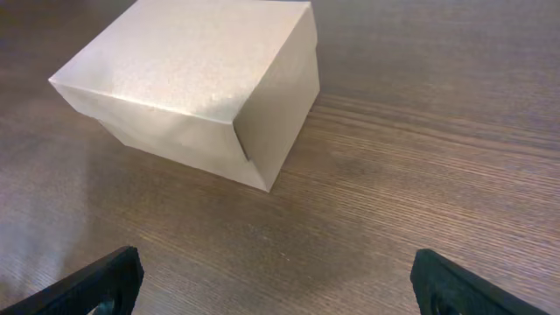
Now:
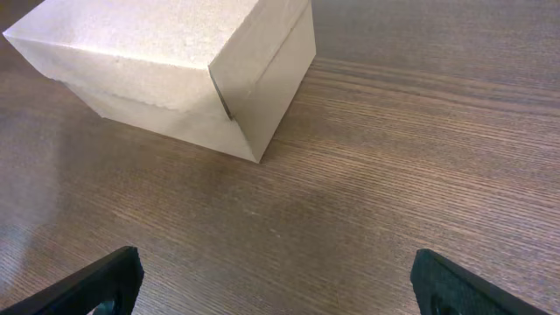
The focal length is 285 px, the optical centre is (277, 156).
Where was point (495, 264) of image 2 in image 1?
hidden
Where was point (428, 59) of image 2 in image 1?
[420, 97]
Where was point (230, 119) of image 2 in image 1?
[247, 160]
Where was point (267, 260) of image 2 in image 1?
[278, 281]
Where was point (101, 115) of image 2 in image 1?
[124, 144]
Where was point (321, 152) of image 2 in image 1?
[325, 183]
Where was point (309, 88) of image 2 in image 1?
[313, 123]
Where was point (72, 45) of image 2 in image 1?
[112, 94]
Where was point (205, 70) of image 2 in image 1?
[229, 124]
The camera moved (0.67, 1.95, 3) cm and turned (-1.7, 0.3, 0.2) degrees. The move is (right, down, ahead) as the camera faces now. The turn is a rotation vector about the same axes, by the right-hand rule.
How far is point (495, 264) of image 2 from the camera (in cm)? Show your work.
Same point in image 1: hidden, so can't triangulate
Estimated depth ≈ 16.1 cm
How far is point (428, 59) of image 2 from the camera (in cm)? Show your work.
Same point in image 1: (420, 97)
Lens distortion: small
Corrected for the turn = (420, 97) rotated by (1.7, -0.3, -0.2) degrees = (419, 88)
Shift in y = 88 − 59 = 29 px
Pixels from centre = 88 − 156 = -68 px
Depth = (focal length × move down − pixels from centre × move ahead) / shift = (285 × 1.95 − (-68) × 3) / 29 = (555.75 − (-204)) / 29 = 759.75 / 29 = 26.2 cm
